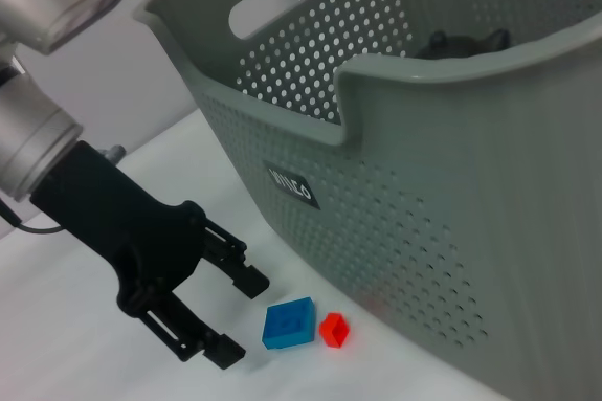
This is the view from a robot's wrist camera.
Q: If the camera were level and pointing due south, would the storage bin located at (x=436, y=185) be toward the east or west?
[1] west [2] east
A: [1] west
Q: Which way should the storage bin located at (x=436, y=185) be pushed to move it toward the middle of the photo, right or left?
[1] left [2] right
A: [1] left
